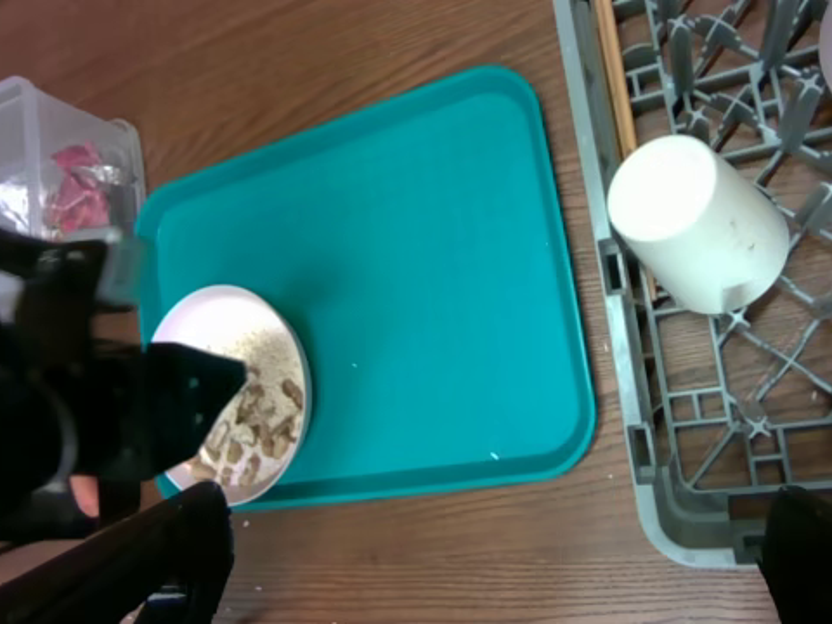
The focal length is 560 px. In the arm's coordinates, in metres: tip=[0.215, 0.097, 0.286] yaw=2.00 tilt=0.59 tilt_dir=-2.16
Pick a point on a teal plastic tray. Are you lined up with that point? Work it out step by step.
Teal plastic tray: at (383, 222)
Where the gripper would land: (628, 403)
Gap right in the image ≈ -0.203 m
Gap up in the image ≈ 0.126 m
Image right, in the arm's axes = (cos(yaw), sin(yaw)) = (cos(2.00), sin(2.00)) = (-0.416, 0.909)
Image up, in the arm's axes = (-sin(yaw), cos(yaw)) = (-0.909, -0.416)
Move = gap right × image right + gap up × image up = -0.203 × (-0.416, 0.909) + 0.126 × (-0.909, -0.416) = (-0.030, -0.237) m
Goal = tip + move = (0.215, 0.097) + (-0.030, -0.237) = (0.185, -0.140) m
Length of the move = √((-0.030)² + (-0.237)²) = 0.239 m
Lined up (within 0.02 m)? 0.239 ≥ 0.02, so no
